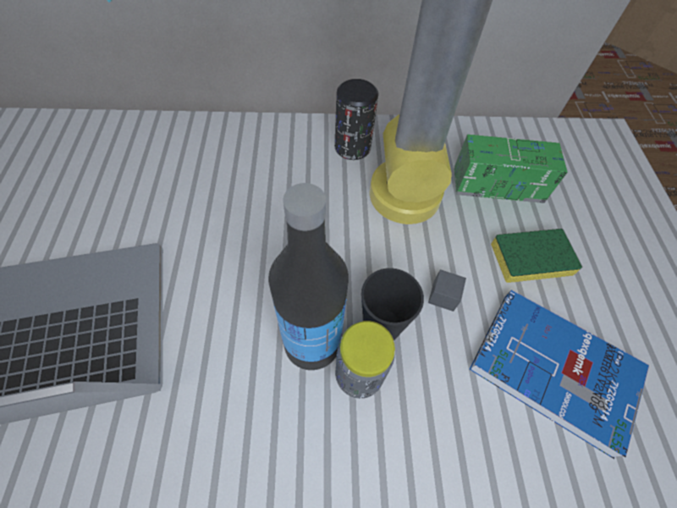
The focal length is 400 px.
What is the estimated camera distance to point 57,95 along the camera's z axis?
3.160ft

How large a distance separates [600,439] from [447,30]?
1.596 feet

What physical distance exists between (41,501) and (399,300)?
0.46 metres

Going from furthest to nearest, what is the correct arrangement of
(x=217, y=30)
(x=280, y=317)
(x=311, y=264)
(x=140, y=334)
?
(x=217, y=30) > (x=140, y=334) > (x=280, y=317) > (x=311, y=264)

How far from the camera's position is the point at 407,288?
0.50 m

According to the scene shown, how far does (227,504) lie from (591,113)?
2288 millimetres

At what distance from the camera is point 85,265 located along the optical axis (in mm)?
573

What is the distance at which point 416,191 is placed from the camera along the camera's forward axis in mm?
589

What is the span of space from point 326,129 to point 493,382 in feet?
1.69

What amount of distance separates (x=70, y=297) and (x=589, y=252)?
0.77 meters

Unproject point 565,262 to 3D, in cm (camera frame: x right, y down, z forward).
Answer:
(33.3, 1.3, 58.9)

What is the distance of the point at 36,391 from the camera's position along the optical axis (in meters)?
0.30

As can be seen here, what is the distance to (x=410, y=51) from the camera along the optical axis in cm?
88.4

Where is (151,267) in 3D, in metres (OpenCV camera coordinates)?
(-0.267, 0.019, 0.575)

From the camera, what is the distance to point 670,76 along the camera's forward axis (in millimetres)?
2171

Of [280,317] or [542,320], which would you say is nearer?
[280,317]

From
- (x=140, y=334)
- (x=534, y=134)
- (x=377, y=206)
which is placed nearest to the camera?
(x=140, y=334)

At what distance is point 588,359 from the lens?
51.8 centimetres

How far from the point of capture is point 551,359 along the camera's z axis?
20.32 inches

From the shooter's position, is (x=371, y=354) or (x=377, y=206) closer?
(x=371, y=354)

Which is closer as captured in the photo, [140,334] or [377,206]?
[140,334]

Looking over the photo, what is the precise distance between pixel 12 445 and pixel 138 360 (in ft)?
0.51

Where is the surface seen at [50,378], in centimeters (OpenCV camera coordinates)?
(-35.1, 15.2, 48.9)
